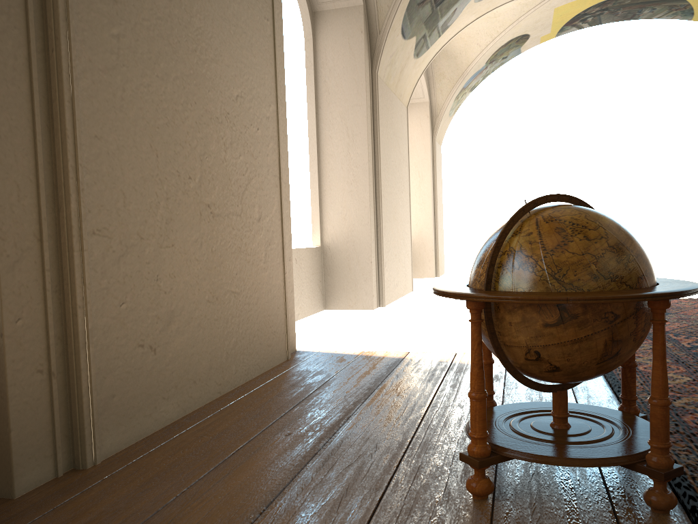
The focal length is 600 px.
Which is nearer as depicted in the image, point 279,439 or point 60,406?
point 60,406

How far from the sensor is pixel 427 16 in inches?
465

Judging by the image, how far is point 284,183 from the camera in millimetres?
6677

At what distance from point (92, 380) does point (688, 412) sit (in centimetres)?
378

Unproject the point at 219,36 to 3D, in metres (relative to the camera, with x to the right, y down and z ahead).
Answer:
(-1.09, -1.99, 5.07)

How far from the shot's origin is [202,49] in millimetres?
4791

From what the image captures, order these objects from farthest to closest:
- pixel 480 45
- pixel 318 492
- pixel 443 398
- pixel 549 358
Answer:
1. pixel 480 45
2. pixel 443 398
3. pixel 318 492
4. pixel 549 358

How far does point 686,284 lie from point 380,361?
3.63 m

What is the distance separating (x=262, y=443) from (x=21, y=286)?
5.42 feet

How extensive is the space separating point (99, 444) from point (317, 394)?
1.85 metres

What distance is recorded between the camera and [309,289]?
10092 millimetres

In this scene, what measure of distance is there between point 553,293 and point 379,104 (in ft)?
29.2

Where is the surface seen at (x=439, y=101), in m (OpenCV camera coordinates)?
(2.68, -5.13, 17.95)

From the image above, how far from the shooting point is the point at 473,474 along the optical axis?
317cm

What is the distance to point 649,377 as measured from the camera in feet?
16.3

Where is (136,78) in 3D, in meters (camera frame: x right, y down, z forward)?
(-1.39, -1.28, 3.96)

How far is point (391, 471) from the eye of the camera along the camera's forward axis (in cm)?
324

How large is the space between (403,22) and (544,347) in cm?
960

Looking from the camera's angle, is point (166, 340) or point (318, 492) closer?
point (318, 492)

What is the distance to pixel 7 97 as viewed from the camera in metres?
3.06

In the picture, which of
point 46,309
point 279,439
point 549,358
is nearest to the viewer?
point 549,358

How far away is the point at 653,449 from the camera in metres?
2.66

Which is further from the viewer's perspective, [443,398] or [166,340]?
[443,398]
